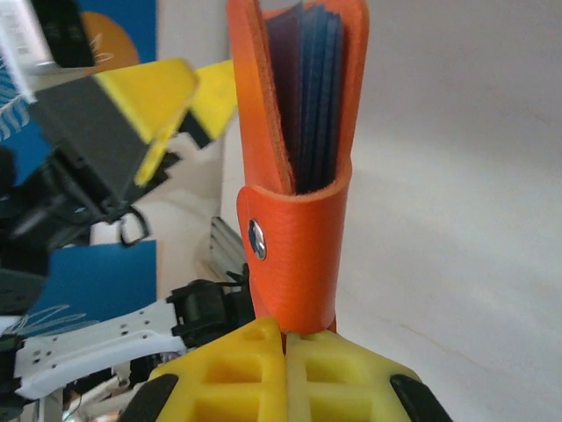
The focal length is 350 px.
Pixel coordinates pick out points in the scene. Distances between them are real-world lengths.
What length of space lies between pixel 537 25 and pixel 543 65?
0.081 ft

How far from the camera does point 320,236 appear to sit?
67mm

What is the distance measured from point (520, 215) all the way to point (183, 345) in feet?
1.346

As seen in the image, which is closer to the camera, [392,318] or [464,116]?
[464,116]

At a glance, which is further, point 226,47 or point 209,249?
point 209,249

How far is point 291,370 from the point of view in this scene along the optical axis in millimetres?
65

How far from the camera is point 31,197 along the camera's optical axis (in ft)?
0.781

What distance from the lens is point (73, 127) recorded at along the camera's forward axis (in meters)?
0.154

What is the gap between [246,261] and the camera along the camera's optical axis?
63.6 centimetres

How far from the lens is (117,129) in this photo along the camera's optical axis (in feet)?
0.497

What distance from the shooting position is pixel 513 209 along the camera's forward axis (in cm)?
22.5

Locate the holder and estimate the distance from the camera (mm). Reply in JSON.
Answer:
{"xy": [303, 177], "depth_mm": 69}

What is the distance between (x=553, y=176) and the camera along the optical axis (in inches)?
8.02

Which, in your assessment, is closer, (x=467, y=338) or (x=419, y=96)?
(x=467, y=338)

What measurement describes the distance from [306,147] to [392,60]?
28.9 cm

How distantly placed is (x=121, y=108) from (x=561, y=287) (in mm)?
258

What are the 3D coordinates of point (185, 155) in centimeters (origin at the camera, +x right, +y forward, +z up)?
(-19.9, 73.5, 11.9)

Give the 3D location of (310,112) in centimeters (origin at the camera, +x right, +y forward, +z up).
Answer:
(0.6, 6.5, 1.9)
